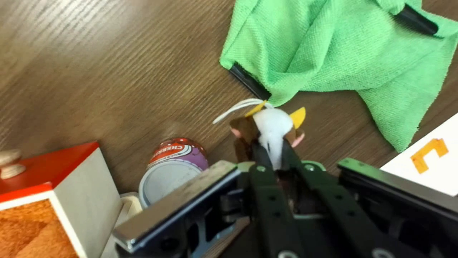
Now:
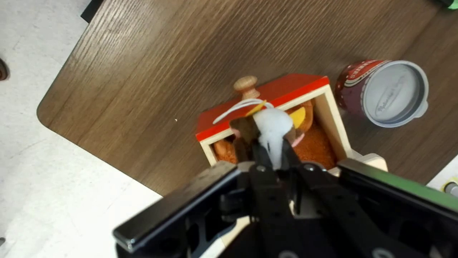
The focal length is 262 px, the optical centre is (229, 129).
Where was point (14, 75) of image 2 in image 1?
out of view
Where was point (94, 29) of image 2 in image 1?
out of view
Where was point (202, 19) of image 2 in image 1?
out of view
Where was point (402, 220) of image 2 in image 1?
on the gripper
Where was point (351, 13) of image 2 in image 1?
[165, 90]
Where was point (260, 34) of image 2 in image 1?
[61, 96]
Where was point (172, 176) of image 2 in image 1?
out of view
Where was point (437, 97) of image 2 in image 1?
hidden
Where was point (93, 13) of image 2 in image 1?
out of view
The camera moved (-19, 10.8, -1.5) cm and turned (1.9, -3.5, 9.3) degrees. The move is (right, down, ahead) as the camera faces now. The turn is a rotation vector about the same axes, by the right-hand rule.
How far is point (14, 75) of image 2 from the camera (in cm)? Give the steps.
In image 1: out of view, so can't triangulate
Depth by eye ≈ 91.6 cm
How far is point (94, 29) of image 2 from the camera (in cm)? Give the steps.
In image 1: out of view, so can't triangulate
Depth by eye ≈ 27.7 cm
